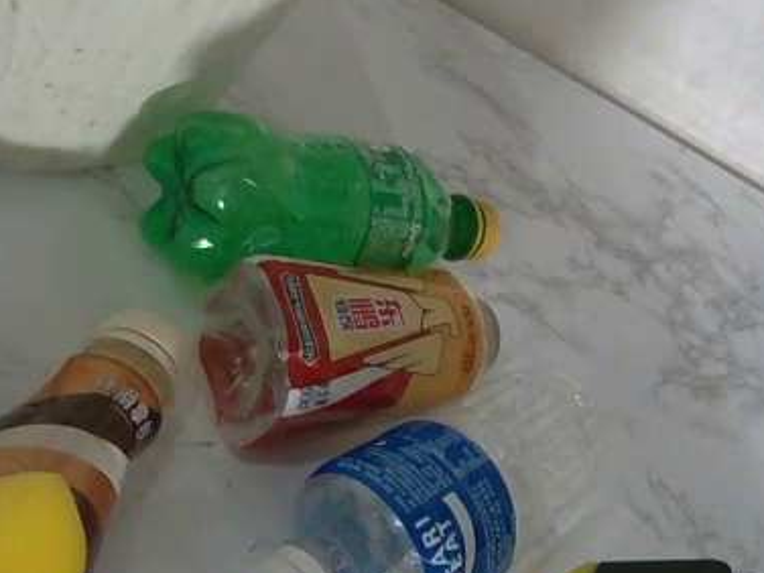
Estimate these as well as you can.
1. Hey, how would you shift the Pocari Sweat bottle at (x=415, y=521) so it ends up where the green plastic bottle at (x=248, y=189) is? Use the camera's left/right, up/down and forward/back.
left 2.4 inches / up 4.0 inches / forward 1.6 inches
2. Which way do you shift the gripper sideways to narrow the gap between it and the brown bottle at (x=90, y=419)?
left
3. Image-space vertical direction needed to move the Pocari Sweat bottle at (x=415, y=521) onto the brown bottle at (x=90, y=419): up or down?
up
